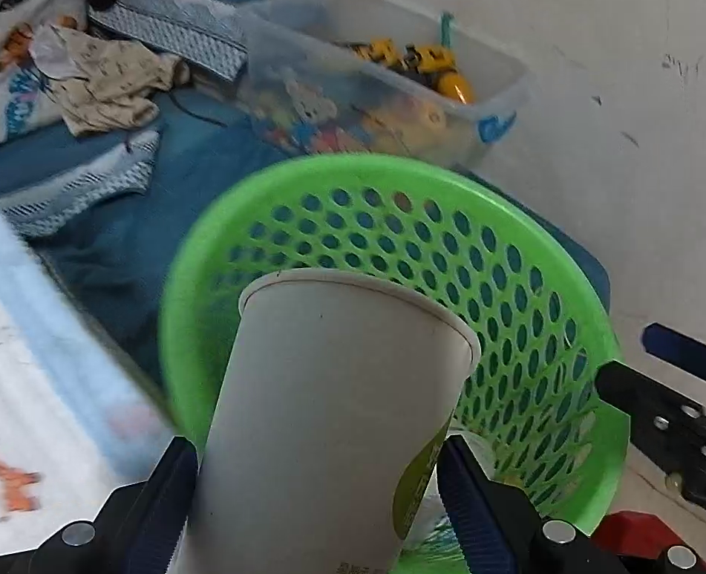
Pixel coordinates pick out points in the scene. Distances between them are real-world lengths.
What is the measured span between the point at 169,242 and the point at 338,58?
0.354m

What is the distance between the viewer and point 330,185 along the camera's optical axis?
0.298 metres

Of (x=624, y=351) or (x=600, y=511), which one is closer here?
(x=600, y=511)

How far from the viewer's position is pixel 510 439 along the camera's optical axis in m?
0.321

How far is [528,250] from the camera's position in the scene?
31.2 centimetres

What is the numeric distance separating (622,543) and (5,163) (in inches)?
44.29

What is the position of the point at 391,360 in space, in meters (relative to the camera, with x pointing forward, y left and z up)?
(0.097, -0.008, -0.016)

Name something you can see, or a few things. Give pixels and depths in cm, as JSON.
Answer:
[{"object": "green basket", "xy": [576, 298], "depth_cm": 28.8}, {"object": "paper cup", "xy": [327, 454], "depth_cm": 8.9}]

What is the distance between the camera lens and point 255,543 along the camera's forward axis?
3.26 inches

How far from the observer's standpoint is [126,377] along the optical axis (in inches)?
7.13

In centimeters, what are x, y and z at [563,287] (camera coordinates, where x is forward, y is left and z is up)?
(29.6, -14.8, 0.2)

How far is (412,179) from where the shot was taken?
1.031 feet

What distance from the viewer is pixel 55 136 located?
0.725 metres

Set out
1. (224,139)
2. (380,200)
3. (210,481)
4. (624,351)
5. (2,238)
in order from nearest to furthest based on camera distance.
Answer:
(210,481)
(2,238)
(380,200)
(224,139)
(624,351)

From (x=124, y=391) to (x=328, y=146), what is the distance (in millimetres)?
607

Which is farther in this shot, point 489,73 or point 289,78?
point 489,73

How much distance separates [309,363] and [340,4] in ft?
3.091

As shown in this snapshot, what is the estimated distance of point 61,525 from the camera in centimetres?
13.6
